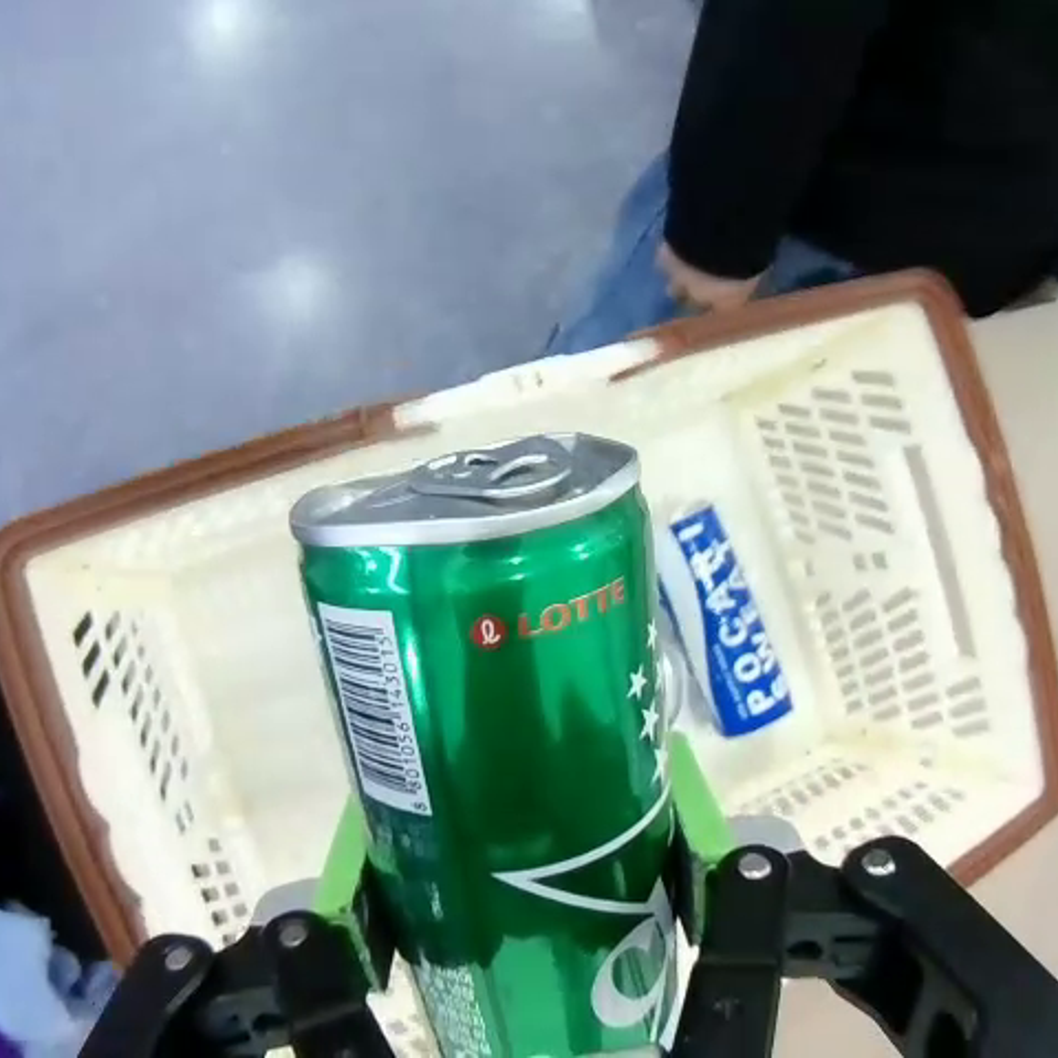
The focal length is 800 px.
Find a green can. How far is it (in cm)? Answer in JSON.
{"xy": [494, 730], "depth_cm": 9.7}
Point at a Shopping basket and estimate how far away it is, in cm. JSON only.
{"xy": [924, 640], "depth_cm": 36.5}
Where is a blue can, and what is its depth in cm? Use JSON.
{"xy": [726, 620], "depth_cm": 42.1}
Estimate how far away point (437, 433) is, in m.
0.264
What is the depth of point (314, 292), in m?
1.326
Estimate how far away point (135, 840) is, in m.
0.242
